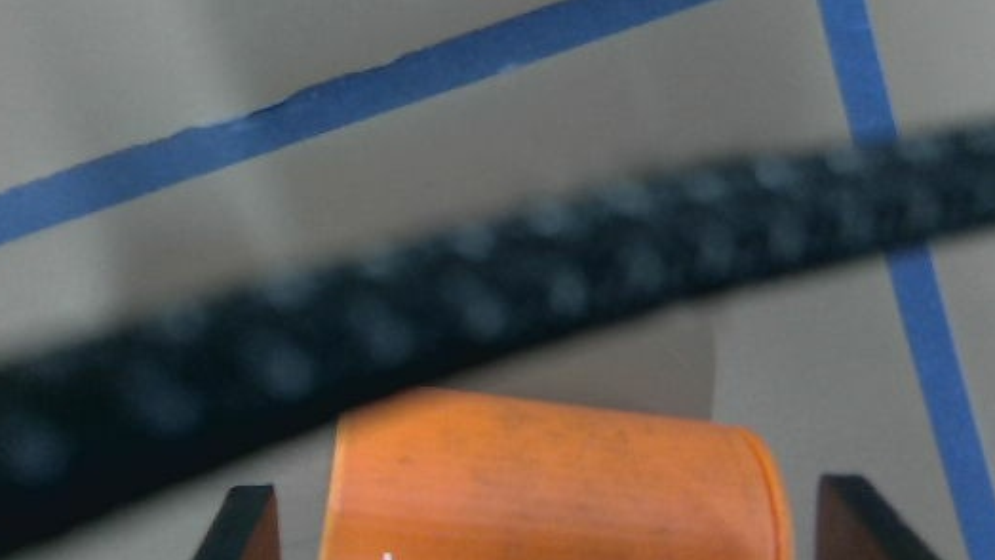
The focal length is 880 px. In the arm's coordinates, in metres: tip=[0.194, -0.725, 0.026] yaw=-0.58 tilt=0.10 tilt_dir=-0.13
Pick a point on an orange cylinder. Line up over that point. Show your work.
Orange cylinder: pixel (489, 515)
Going straight down, the gripper lands at: (539, 501)
Error right in the picture ≈ -0.010 m
Error up in the picture ≈ 0.003 m
Picture right, in the arm's axes = (cos(yaw), sin(yaw)) = (cos(-0.58), sin(-0.58)) = (0.836, -0.548)
Picture up, in the arm's axes = (-sin(yaw), cos(yaw)) = (0.548, 0.836)
Move = error right · picture right + error up · picture up = -0.010 · (0.836, -0.548) + 0.003 · (0.548, 0.836) = (-0.007, 0.008) m
Goal = tip + move = (0.194, -0.725) + (-0.007, 0.008) = (0.187, -0.717) m
Length of the move = √((-0.007)² + 0.008²) = 0.011 m
Lined up before moving (within 0.02 m)? 0.011 < 0.02, so yes
